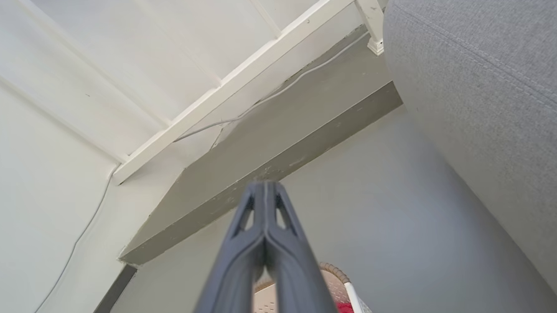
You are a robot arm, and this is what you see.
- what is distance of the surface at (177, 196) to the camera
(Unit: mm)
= 949
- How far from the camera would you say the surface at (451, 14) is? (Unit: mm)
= 294
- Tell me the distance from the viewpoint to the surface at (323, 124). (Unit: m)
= 0.723
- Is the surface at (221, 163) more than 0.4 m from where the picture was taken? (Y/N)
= Y
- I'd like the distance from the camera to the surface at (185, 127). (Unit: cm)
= 82.2
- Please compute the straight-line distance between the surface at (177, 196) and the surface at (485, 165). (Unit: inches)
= 33.3
